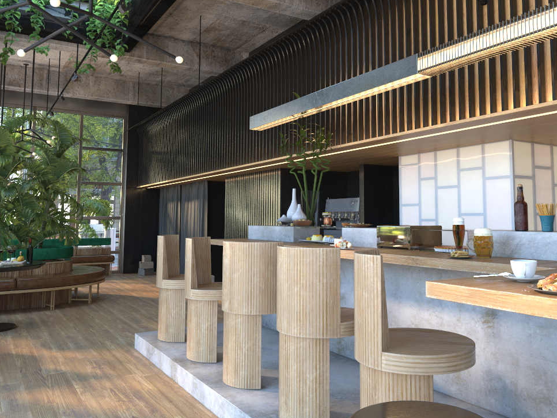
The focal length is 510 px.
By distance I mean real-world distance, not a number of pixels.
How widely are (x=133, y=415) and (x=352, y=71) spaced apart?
12.0ft

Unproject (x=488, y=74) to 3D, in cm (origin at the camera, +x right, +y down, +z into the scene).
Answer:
(162, -103, 377)

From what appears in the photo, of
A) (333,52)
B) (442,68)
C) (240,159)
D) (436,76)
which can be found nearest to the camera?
(442,68)

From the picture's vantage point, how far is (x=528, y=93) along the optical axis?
341 centimetres

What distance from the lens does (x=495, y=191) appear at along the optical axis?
4.86 metres

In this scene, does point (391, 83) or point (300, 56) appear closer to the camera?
point (391, 83)

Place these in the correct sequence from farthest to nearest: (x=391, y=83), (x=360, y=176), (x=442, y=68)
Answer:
(x=360, y=176) > (x=391, y=83) > (x=442, y=68)

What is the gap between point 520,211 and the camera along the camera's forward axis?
289cm

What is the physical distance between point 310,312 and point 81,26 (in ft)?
22.7

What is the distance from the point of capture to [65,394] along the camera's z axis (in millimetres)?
3984

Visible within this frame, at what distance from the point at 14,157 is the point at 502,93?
7.15 meters

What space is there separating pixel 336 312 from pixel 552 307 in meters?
1.49

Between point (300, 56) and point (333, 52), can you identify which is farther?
point (300, 56)

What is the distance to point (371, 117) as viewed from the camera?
4914 millimetres

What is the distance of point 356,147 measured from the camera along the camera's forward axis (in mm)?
5319

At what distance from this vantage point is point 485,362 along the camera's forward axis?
9.99ft

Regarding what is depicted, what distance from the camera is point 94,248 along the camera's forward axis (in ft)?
40.8

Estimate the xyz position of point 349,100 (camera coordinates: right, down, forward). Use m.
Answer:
(0.62, -0.95, 4.41)

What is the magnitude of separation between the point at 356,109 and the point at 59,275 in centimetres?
510

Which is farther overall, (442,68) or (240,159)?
(240,159)

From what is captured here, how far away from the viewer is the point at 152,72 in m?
11.2

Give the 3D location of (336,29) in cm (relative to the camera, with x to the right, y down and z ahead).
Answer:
(63, -196, 546)

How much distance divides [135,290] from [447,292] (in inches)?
337
